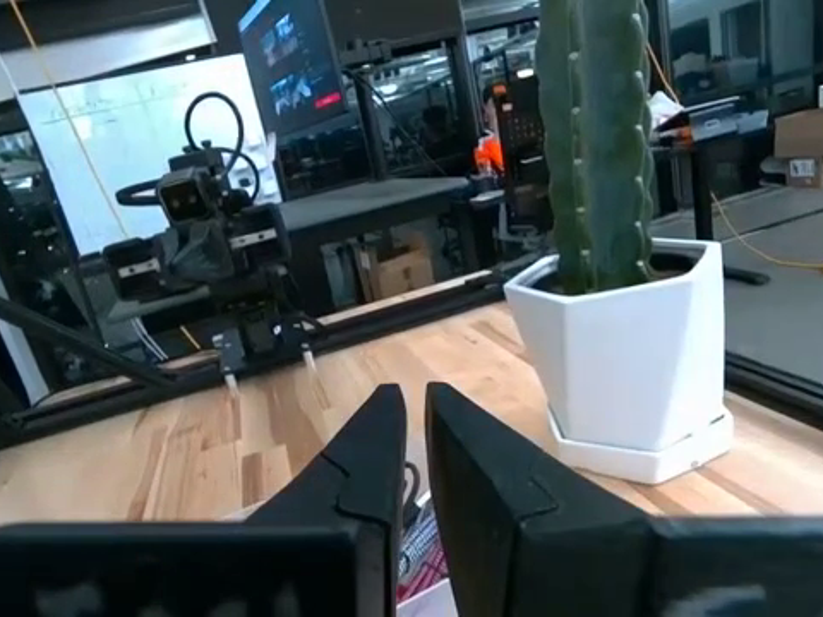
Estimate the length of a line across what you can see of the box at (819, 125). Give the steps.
Actual size ≈ 36.9 cm
Edge pixels: (818, 109), (822, 157)
Apparent size = √((822 − 818)² + (157 − 109)²) = 48 px
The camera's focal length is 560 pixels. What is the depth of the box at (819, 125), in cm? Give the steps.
Depth = focal length × actual size ÷ apparent size = 560 × 36.9 ÷ 48 = 430.5 cm
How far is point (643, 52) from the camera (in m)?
0.341
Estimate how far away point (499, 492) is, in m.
0.064
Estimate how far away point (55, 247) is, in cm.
344.5
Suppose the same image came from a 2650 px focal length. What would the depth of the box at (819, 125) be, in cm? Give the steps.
Depth = focal length × actual size ÷ apparent size = 2650 × 36.9 ÷ 48 = 2037.2 cm
